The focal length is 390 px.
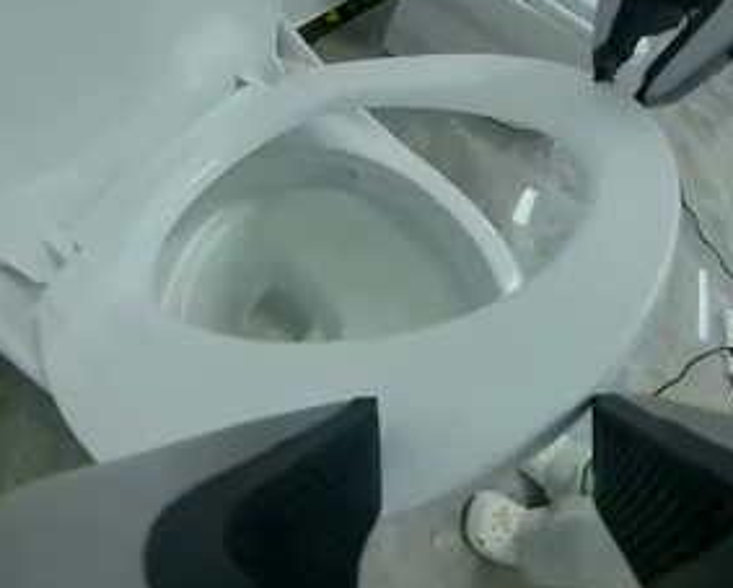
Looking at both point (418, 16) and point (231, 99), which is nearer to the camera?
point (231, 99)

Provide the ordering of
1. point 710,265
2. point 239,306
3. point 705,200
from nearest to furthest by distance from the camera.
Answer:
point 239,306 < point 710,265 < point 705,200

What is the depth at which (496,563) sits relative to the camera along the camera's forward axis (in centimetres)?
67.2

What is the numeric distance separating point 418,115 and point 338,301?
0.69 metres

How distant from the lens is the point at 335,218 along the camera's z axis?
515 millimetres

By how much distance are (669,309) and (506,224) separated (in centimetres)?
58.9

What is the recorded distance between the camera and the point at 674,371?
0.88 m

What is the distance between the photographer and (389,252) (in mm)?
513

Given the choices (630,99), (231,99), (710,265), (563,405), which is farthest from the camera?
(710,265)

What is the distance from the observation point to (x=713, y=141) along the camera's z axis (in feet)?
4.57

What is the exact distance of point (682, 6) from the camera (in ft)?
0.47

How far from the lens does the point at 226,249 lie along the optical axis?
470mm

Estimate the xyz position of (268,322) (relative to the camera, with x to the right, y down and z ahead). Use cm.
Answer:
(-14.6, 4.3, 61.1)

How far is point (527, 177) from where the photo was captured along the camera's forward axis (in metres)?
1.02

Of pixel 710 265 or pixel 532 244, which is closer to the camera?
pixel 532 244

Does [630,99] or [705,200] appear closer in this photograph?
[630,99]

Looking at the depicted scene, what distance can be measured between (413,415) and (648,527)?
69mm

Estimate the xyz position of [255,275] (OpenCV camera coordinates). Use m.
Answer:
(-0.151, -0.022, 0.551)

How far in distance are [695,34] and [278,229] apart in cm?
48.2

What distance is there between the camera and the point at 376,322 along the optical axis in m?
0.56

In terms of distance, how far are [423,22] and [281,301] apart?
892mm

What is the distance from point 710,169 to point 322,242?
1.85 metres

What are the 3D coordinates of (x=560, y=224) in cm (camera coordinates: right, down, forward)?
(53.2, -18.5, 98.2)
